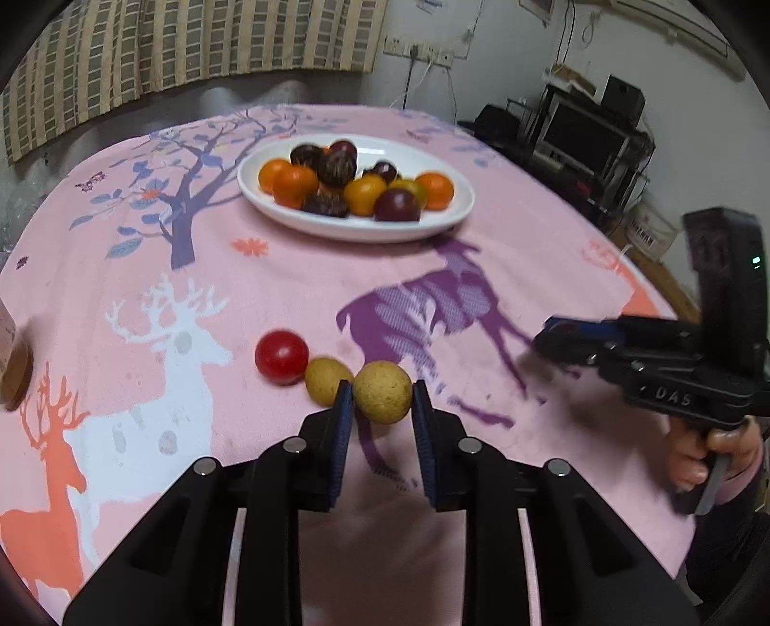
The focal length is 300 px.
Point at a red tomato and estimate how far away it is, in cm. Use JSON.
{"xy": [282, 357], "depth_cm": 14.6}
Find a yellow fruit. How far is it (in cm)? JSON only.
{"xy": [383, 398], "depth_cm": 11.0}
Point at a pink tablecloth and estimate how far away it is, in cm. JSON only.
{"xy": [506, 270], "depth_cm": 26.2}
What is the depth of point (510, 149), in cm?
99.5
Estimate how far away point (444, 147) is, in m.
0.48
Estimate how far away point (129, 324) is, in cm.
15.5
